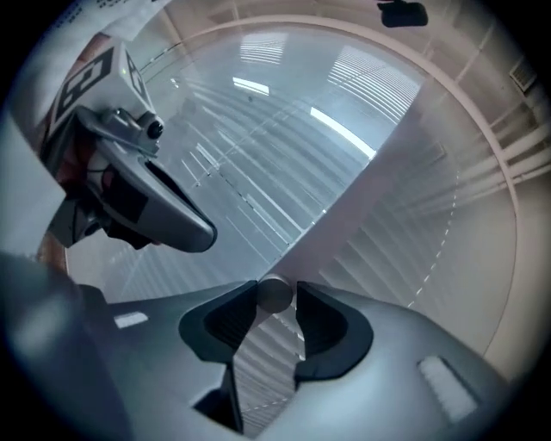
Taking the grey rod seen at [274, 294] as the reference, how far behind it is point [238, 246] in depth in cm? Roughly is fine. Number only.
6
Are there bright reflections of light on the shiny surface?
Yes, bright streaks of light are reflected on it.
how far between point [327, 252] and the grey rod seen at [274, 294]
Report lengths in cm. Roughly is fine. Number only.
6
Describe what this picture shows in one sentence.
A wide-angle view from a gripper shows a small round grey piece between its dark jaw tips, with another grey gripper-like device at the left and a shiny, see-through surface with bright reflections behind.
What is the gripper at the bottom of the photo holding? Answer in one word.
Rod
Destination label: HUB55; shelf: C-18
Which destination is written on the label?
The destination on the label is HUB55.
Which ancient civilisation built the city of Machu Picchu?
The Inca
